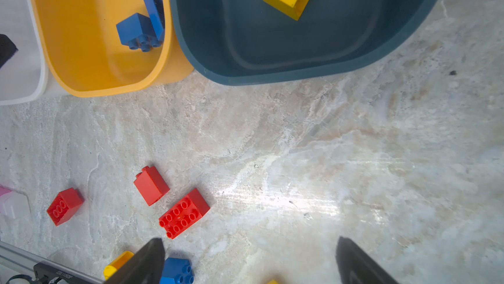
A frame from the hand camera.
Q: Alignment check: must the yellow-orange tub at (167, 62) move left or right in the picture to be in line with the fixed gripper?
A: Right
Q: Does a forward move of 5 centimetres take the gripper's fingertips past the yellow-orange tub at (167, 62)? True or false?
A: False
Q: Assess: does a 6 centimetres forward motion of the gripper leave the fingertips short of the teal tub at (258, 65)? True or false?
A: True
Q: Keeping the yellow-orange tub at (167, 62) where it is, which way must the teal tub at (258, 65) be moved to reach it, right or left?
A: Left
